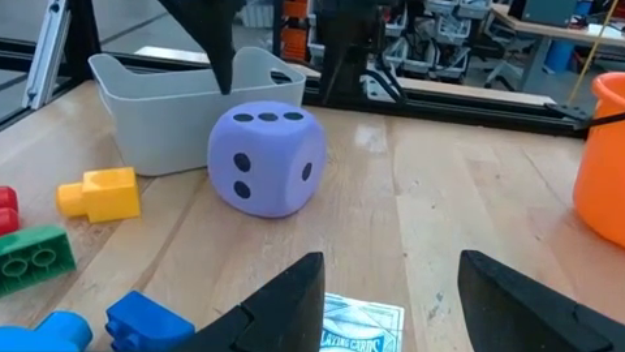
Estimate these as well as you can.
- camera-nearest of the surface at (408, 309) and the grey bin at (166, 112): the surface at (408, 309)
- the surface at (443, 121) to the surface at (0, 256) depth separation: 33 centimeters
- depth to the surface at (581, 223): 40 centimeters
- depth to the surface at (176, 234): 35 centimeters
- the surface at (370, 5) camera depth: 29 centimeters
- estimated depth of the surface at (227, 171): 36 centimeters
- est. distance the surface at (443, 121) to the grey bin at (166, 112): 39 centimeters
